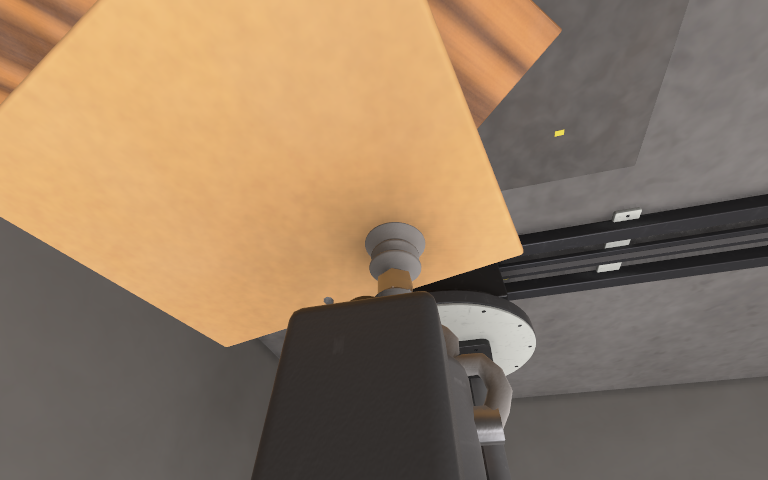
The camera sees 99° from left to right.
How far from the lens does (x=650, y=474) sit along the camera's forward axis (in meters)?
1.34

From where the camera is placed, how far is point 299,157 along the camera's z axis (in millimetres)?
109

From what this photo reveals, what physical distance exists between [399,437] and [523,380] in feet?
5.60

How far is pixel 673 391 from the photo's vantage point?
59.78 inches

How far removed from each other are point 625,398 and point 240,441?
1670 mm

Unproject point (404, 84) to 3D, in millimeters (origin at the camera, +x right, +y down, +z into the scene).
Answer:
(6, -44, 92)

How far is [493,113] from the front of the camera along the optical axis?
2.086 feet

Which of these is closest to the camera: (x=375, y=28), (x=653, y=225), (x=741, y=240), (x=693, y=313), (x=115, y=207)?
(x=375, y=28)

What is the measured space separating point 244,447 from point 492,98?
1.23m

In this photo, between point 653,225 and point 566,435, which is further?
point 566,435

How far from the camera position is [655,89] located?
0.60 metres

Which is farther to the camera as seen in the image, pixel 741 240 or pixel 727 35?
pixel 741 240

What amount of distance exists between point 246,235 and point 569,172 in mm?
770

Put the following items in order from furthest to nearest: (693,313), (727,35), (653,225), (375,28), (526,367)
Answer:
(526,367) → (693,313) → (653,225) → (727,35) → (375,28)

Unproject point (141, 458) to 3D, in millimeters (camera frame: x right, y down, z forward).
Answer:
(-541, 487, 733)

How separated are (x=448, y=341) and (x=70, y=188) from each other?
5.72 inches

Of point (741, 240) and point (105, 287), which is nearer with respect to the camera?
point (105, 287)

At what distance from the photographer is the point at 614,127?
0.66 m

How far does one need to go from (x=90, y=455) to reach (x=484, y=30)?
0.96 meters

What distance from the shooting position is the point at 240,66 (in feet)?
0.30

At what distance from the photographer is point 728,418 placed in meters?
1.41

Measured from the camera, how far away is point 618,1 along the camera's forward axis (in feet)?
1.68

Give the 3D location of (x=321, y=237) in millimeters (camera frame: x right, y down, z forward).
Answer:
(-26, -1, 134)
